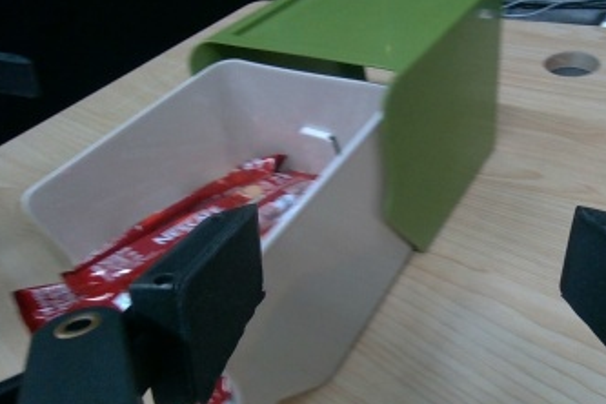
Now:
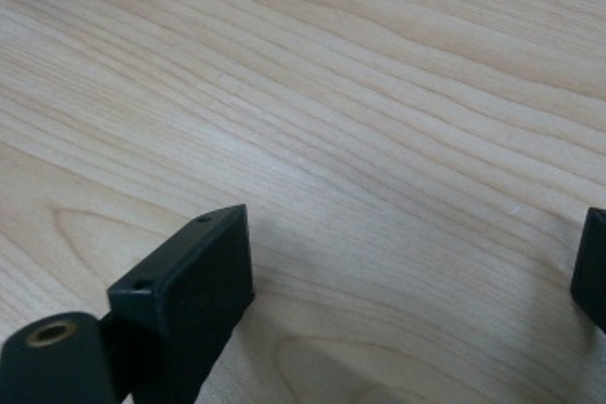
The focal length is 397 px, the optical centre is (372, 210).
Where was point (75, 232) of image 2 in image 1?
out of view
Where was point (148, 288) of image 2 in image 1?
on the gripper
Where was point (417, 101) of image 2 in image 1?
[551, 379]
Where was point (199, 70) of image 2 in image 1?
[402, 346]
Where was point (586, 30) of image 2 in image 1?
out of view
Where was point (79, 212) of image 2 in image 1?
out of view
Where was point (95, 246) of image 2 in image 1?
out of view
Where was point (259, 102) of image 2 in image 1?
[445, 376]
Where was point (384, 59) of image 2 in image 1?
[524, 341]
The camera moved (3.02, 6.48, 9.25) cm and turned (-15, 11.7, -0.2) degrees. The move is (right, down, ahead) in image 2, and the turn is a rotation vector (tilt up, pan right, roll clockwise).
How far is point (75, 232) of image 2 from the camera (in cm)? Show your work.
Same point in image 1: out of view, so can't triangulate
Depth by eye: about 10.8 cm
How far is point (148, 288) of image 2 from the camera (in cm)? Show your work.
Same point in image 1: it moves with the camera, so can't triangulate
Depth by eye: about 5.8 cm
